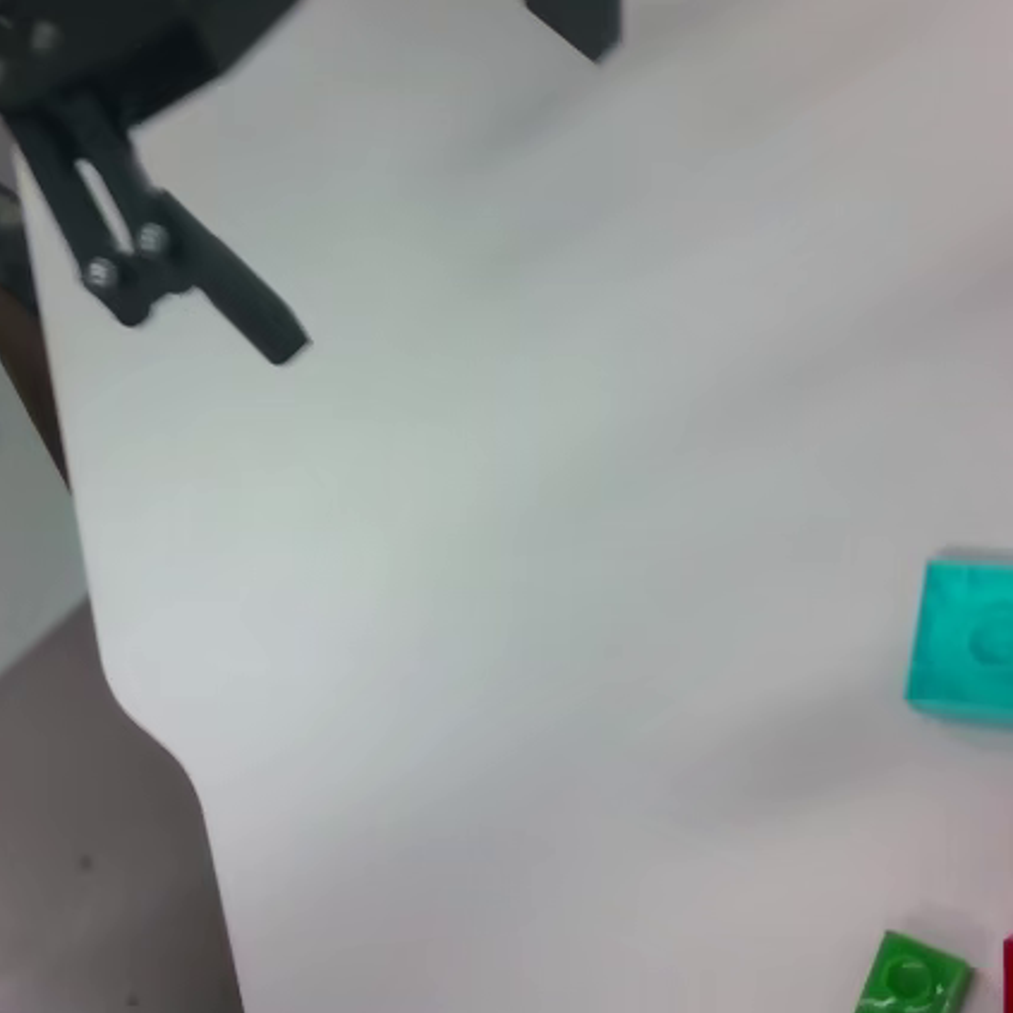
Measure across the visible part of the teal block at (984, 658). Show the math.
Real span: about 3.5 cm
Edges: (982, 724), (988, 557)
Apparent span = sqrt((988 - 982)^2 + (724 - 557)^2) = 167 px
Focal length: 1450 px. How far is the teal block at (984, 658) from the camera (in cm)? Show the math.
Depth = focal length * real span / apparent span = 1450 * 3.5 / 167 = 30.4 cm
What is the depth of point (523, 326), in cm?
41.5
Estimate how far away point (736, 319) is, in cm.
37.6
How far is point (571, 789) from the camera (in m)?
0.342
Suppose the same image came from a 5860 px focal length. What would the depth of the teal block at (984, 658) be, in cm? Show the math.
Depth = focal length * real span / apparent span = 5860 * 3.5 / 167 = 122.8 cm
